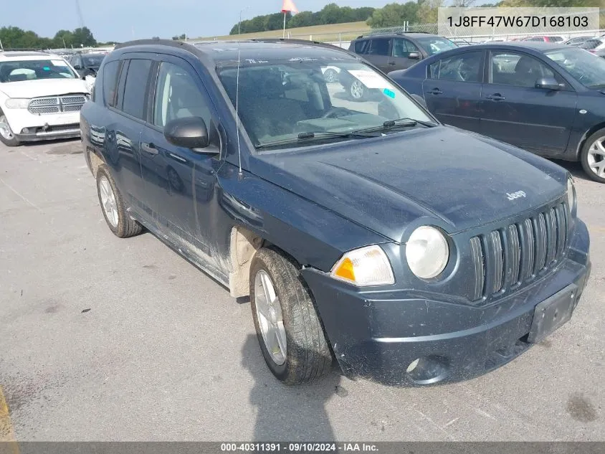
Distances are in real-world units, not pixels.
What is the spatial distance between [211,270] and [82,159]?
693 centimetres

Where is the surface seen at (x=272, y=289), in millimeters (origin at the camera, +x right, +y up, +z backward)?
(-171, -351, -3053)

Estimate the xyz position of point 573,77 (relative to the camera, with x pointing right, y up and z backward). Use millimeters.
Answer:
(3361, 1861, -6732)

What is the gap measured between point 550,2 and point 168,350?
156ft

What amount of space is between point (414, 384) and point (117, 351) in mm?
2035

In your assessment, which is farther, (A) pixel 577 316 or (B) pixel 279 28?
(B) pixel 279 28

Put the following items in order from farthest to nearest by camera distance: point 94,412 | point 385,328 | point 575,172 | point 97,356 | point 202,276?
point 575,172
point 202,276
point 97,356
point 94,412
point 385,328

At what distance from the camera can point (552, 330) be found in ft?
9.19

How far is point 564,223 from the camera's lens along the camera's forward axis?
118 inches

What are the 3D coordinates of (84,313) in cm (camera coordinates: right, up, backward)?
(-166, -66, -413)

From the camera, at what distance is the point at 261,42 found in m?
4.41

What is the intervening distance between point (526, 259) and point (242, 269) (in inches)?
66.2

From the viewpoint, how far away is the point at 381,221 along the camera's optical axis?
2488mm

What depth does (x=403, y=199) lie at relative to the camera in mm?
2632

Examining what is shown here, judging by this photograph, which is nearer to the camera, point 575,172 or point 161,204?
point 161,204

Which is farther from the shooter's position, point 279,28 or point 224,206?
point 279,28

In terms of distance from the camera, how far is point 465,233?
2478 millimetres

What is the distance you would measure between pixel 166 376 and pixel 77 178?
5872 mm

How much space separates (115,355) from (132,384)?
39 centimetres

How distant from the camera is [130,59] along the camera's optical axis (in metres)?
4.79

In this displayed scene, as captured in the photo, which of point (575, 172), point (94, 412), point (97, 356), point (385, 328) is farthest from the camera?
point (575, 172)

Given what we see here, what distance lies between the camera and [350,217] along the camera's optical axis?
254 centimetres

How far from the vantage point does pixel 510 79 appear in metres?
7.27
